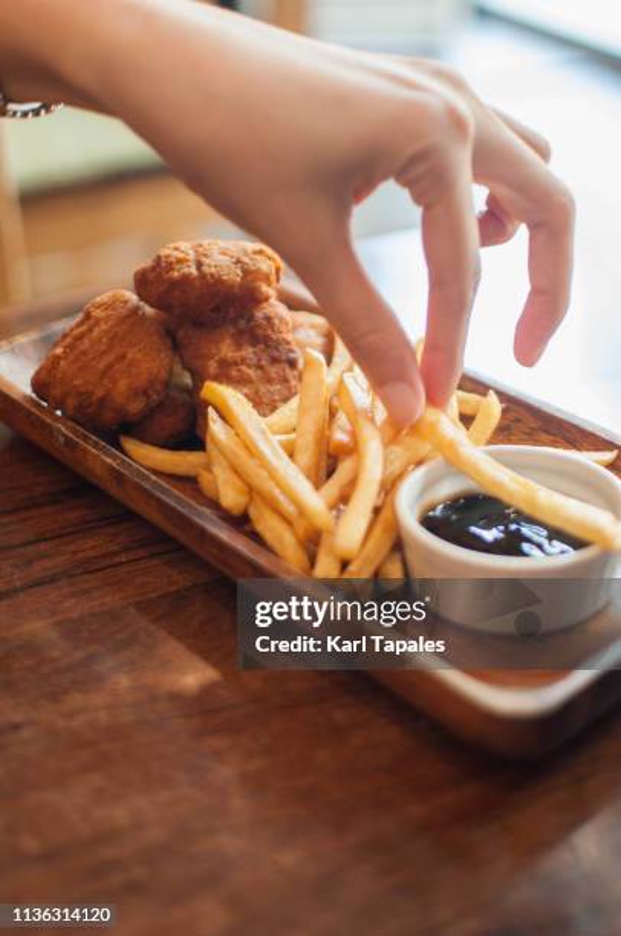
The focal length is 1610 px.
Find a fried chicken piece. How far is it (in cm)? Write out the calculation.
Position in the image: (208, 279)
Endpoints: (136, 288), (282, 268)
Apparent size = √((282 - 136)² + (288 - 268)²) = 147 px
True size ≈ 5.2 cm
Distance from the camera = focal length × true size / apparent size = 1610 × 5.2 / 147 = 57.0 cm
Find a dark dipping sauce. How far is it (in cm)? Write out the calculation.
Position in the image: (496, 528)
Endpoints: (424, 514), (586, 545)
Apparent size = √((586 - 424)² + (545 - 514)²) = 165 px
True size ≈ 5.0 cm
Distance from the camera = focal length × true size / apparent size = 1610 × 5.0 / 165 = 48.8 cm
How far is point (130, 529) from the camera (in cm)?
54.3
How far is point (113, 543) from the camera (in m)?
0.536
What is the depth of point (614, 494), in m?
0.489
